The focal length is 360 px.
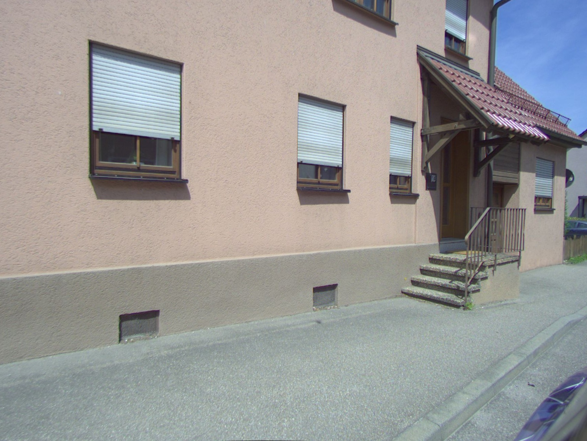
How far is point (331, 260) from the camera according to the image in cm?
524

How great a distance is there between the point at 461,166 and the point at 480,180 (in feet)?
1.99

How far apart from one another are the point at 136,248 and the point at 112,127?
1186 mm

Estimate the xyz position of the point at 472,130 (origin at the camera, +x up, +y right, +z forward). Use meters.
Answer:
(1.74, 3.57, 7.59)

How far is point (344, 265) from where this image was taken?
212 inches

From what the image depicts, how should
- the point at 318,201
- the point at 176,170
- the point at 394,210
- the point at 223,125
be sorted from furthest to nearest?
the point at 394,210, the point at 318,201, the point at 223,125, the point at 176,170

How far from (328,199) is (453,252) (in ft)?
10.0

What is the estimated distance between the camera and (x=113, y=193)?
11.3 feet

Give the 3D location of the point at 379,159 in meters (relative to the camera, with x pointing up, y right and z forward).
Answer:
(0.92, 1.36, 5.88)

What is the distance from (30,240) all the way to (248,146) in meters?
2.44

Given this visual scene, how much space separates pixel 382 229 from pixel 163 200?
3580 mm

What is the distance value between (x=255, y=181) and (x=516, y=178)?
7.61 m

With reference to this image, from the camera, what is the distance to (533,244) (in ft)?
32.8

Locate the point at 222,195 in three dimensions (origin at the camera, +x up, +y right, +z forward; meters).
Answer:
(0.28, -0.83, 4.18)

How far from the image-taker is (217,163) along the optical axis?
412 centimetres

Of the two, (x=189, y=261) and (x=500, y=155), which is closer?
(x=189, y=261)

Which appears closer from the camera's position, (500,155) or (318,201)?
(318,201)

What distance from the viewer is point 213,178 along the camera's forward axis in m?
4.09

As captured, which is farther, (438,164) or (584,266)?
(584,266)

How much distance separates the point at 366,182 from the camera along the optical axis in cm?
570

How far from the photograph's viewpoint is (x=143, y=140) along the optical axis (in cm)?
359

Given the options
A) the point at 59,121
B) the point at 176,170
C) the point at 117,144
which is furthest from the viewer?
the point at 176,170

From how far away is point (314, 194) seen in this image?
505 centimetres
